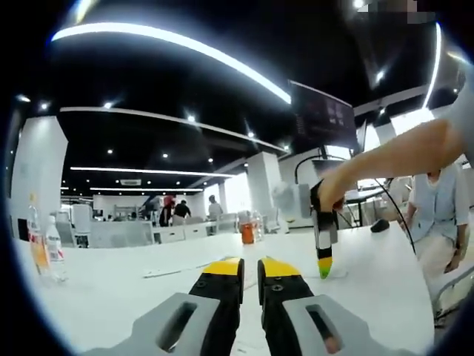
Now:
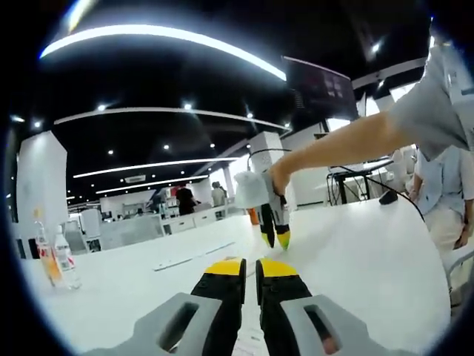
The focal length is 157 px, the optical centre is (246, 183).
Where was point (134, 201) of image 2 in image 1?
[126, 204]
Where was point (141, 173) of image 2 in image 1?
[137, 177]
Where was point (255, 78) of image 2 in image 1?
[260, 98]
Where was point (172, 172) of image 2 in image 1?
[167, 181]
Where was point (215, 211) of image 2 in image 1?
[206, 226]
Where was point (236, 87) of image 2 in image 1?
[241, 104]
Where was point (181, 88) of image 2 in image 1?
[186, 99]
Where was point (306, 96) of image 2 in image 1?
[307, 122]
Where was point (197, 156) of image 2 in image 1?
[194, 168]
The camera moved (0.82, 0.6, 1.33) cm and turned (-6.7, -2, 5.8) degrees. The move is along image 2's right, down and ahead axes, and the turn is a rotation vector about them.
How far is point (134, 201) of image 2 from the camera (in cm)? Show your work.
In image 1: (126, 204)
Lens distortion: too large to triangulate
Estimated depth ≈ 501.9 cm
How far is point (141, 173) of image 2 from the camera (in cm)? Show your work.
In image 1: (137, 177)
Lens distortion: too large to triangulate
Estimated depth ≈ 497.7 cm
